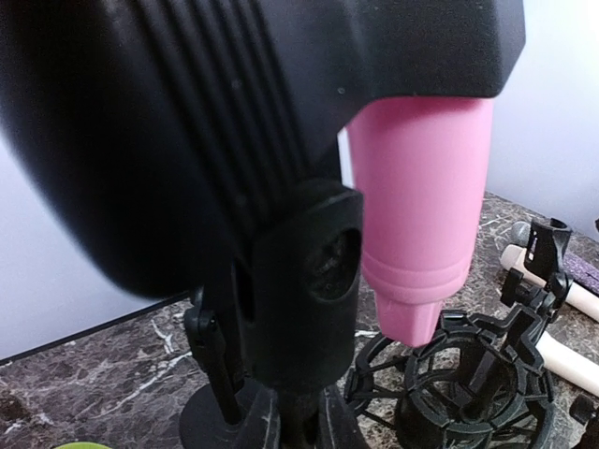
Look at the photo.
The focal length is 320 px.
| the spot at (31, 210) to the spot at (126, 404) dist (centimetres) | 25.4 |
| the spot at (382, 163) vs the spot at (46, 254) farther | spot at (46, 254) |
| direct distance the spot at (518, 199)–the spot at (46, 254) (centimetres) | 103.7 |
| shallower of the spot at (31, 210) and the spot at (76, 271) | spot at (31, 210) |
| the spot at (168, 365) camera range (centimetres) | 33.5 |
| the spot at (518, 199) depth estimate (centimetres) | 73.8 |
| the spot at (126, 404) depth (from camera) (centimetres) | 28.3 |
